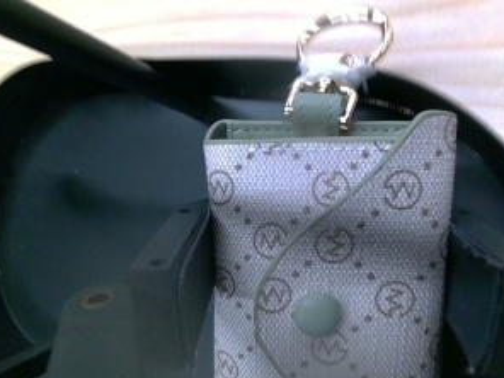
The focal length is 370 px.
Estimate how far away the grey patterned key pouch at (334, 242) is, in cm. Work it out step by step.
Actual size ~ 4.8 cm
Opposite edges: (217, 242), (445, 242)
Size in the image = 445 - 217 = 228 px
Depth = focal length * actual size / size in the image = 370 * 4.8 / 228 = 7.8 cm
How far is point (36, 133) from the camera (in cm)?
22.4
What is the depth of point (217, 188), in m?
0.079
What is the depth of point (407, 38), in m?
0.132
